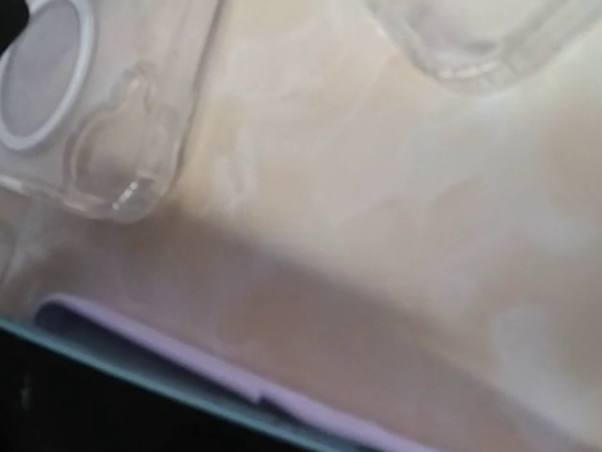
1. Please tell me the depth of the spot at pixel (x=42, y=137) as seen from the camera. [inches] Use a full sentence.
Along the camera's viewing axis, the spot at pixel (x=42, y=137) is 7.9 inches out.
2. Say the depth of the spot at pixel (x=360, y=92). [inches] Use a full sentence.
In camera coordinates, the spot at pixel (x=360, y=92) has a depth of 5.4 inches.
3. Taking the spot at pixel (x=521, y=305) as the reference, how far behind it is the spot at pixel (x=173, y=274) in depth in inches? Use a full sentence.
Along the optical axis, the spot at pixel (x=173, y=274) is offset behind the spot at pixel (x=521, y=305) by 1.9 inches.
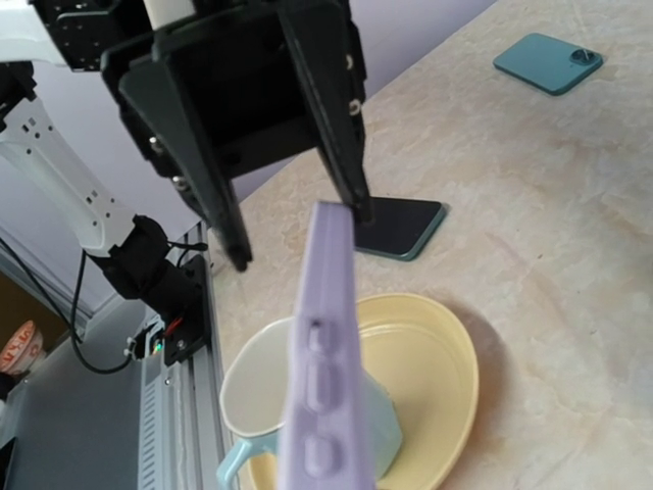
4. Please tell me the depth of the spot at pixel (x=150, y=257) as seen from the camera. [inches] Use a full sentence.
Along the camera's viewing axis, the spot at pixel (x=150, y=257) is 24.2 inches out.
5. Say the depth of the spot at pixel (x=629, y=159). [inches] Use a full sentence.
In camera coordinates, the spot at pixel (x=629, y=159) has a depth of 15.5 inches.
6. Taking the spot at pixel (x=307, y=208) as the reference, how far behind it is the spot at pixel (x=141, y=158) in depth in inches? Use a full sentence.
Along the optical axis, the spot at pixel (x=141, y=158) is offset behind the spot at pixel (x=307, y=208) by 4.7 inches.
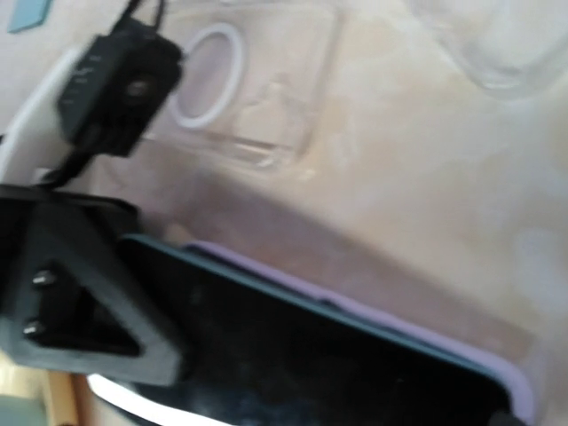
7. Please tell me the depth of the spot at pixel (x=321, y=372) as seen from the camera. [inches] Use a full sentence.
Along the camera's viewing axis, the spot at pixel (x=321, y=372) is 5.0 inches out.
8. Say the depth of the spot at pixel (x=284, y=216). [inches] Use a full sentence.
In camera coordinates, the spot at pixel (x=284, y=216) has a depth of 6.8 inches.
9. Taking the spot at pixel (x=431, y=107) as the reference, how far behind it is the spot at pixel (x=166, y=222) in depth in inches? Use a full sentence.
Along the optical axis, the spot at pixel (x=166, y=222) is offset behind the spot at pixel (x=431, y=107) by 3.3 inches.
